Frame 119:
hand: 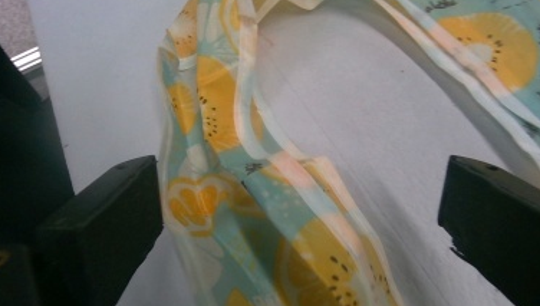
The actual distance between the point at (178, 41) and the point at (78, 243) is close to 5.1 in.
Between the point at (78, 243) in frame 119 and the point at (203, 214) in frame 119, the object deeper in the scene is the point at (203, 214) in frame 119.
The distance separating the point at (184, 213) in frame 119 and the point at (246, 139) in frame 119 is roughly 1.5 in.
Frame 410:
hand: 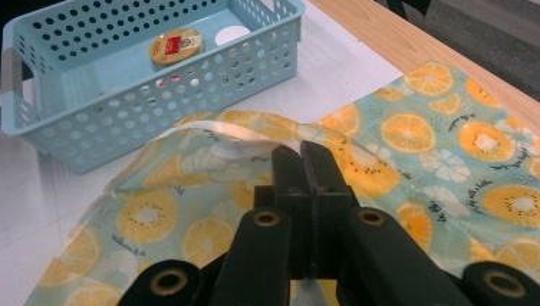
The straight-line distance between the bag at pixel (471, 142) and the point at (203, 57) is 10.3 in.
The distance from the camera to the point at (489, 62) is 47.9 in.
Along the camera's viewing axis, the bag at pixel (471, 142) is 11.4 in out.
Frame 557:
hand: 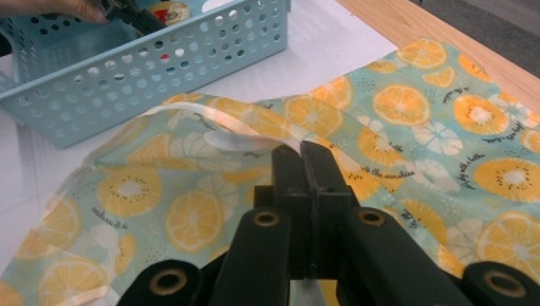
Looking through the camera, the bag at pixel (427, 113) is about 11.2 in away.
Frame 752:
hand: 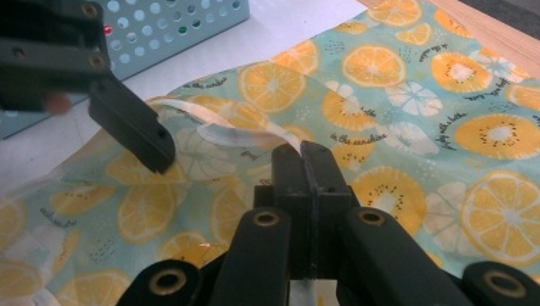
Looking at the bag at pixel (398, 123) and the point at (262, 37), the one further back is the point at (262, 37).
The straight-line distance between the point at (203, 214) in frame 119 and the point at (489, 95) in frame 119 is 5.1 in.
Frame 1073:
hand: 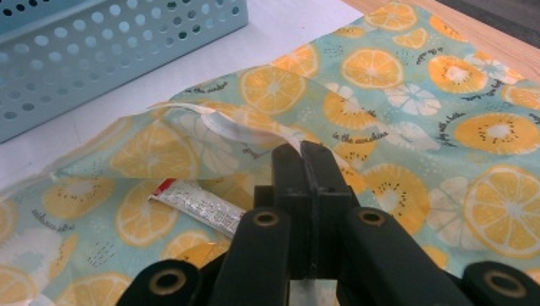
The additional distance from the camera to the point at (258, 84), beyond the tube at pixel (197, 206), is 2.0 in.
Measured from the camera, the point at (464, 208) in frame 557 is 8.2 in away.
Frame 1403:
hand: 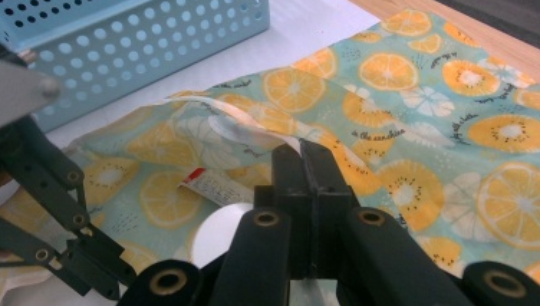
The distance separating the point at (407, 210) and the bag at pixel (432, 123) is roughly 3.0 in.
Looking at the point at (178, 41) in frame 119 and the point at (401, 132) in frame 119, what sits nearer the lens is the point at (401, 132) in frame 119.
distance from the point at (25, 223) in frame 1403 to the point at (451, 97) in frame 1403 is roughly 13.4 in
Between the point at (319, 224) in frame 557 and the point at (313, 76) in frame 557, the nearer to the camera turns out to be the point at (319, 224) in frame 557.
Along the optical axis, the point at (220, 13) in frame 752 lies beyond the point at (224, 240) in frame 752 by 3.9 in.
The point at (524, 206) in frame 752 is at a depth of 6.7 in.
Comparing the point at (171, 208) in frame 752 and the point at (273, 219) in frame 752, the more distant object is the point at (171, 208) in frame 752.
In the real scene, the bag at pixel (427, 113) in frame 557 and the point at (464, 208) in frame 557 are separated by 4.2 in, point to point.
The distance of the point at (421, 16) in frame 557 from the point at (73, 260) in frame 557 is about 18.0 in.
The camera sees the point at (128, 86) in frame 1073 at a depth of 11.8 in.
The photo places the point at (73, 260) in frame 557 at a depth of 9.2 in.
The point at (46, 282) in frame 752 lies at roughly 7.8 in from the camera.
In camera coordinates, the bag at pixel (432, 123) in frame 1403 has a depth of 9.3 in.
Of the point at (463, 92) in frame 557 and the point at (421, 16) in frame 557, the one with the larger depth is the point at (421, 16) in frame 557.
